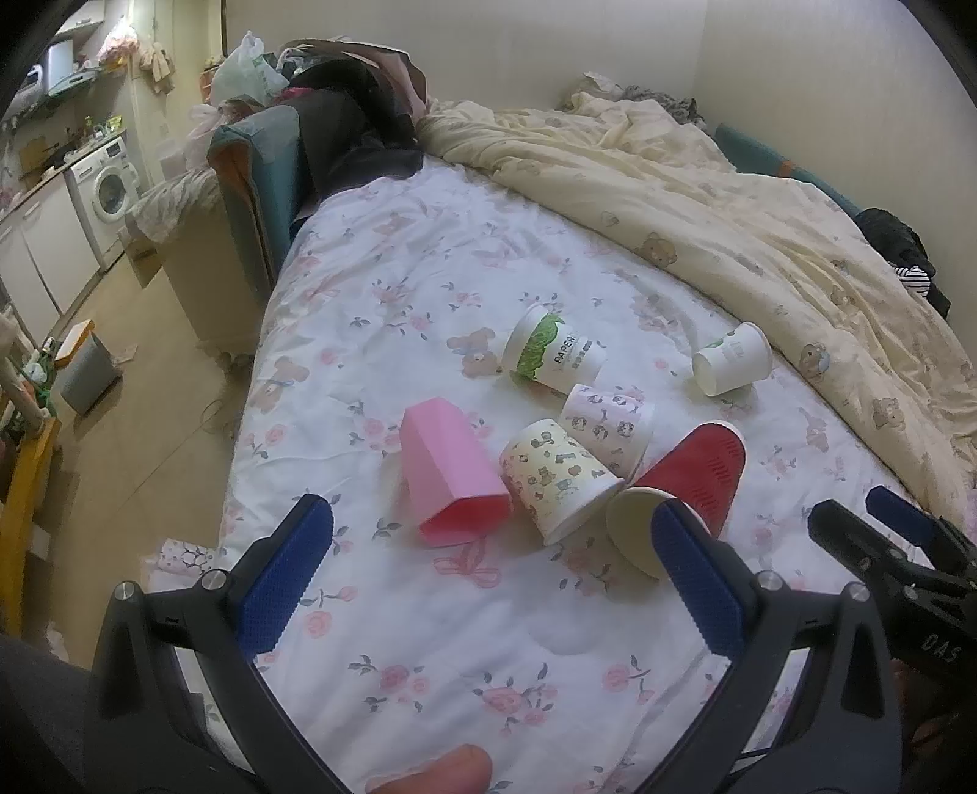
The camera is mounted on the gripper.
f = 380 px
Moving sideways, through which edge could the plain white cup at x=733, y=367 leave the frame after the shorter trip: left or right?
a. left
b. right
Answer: b
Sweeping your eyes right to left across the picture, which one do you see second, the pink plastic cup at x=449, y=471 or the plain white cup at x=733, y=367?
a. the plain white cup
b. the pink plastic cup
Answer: b
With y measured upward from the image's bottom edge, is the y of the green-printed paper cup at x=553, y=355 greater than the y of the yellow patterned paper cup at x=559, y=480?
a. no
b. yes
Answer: b
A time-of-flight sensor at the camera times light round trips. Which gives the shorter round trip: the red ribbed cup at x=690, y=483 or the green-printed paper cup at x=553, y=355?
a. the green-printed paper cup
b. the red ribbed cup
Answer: b
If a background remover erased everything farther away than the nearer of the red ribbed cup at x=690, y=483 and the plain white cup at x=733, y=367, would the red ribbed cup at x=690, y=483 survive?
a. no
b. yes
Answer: b
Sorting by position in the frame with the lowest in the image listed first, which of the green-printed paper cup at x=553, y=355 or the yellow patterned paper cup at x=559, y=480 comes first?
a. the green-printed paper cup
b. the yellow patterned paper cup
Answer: b
